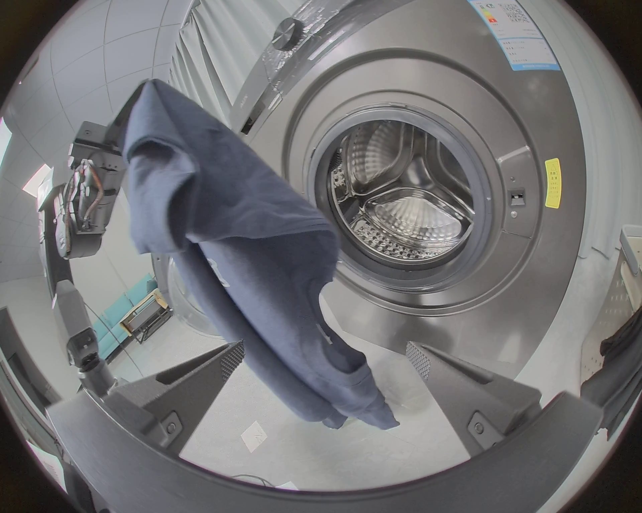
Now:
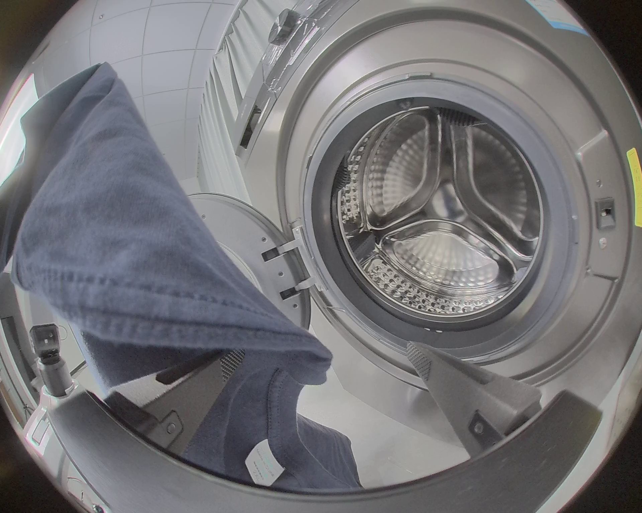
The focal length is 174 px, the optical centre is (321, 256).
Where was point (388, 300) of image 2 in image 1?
[372, 251]
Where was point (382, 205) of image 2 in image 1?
[364, 174]
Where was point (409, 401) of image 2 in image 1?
[396, 327]
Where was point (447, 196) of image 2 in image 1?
[419, 167]
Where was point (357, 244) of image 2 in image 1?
[345, 209]
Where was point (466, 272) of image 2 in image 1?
[437, 229]
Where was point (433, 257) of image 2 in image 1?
[409, 216]
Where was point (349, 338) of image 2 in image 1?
[347, 283]
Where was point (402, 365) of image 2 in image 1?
[387, 298]
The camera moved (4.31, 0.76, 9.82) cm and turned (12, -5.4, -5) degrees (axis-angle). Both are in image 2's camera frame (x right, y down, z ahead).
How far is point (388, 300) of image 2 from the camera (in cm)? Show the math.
Match in image 1: (372, 251)
Lens distortion: small
Without the rotation = (372, 251) rotated by (-12, 5.4, 5) degrees = (390, 294)
Disparity in y = 294 - 300 = -6 px, too small to triangulate
Depth ~ 31.0 cm
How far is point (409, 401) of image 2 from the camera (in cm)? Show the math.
Match in image 1: (396, 327)
Lens distortion: too large to triangulate
Depth ~ 24.9 cm
